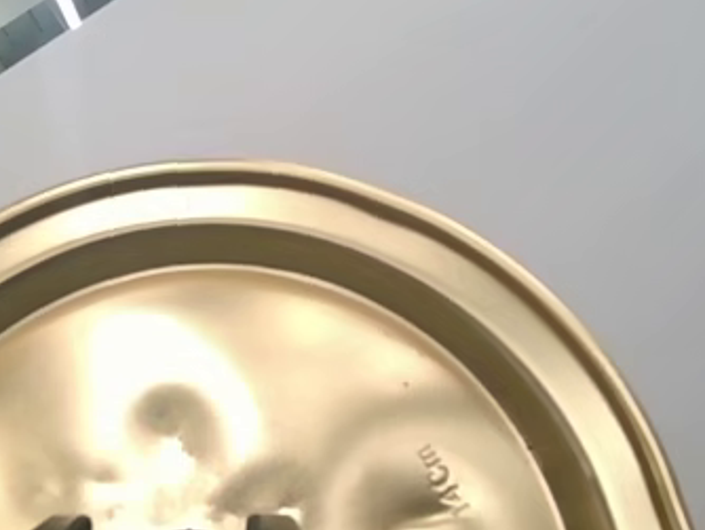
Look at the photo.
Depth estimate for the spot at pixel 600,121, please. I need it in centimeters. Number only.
37.4
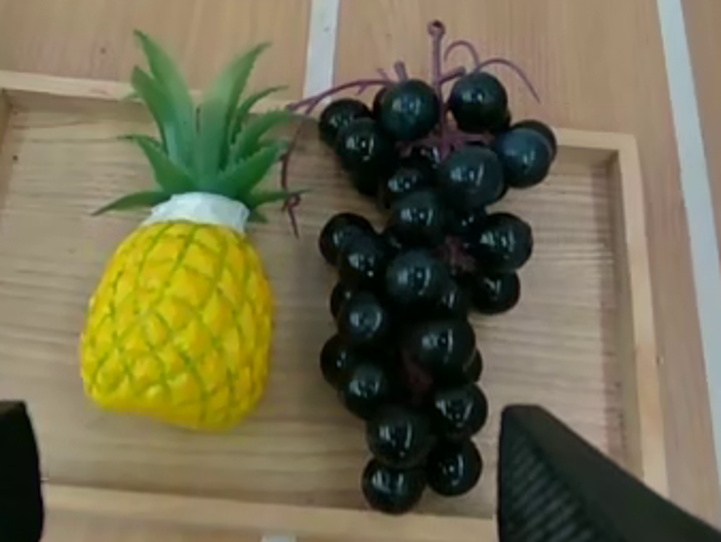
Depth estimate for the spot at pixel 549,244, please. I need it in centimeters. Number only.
33.0
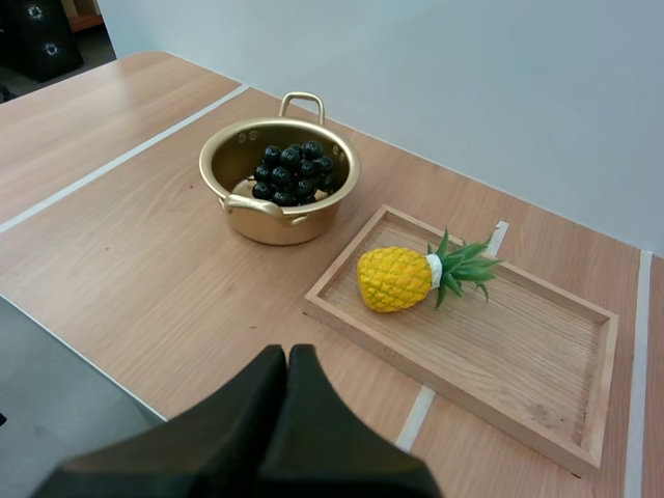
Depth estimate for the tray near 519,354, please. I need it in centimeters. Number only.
36.7
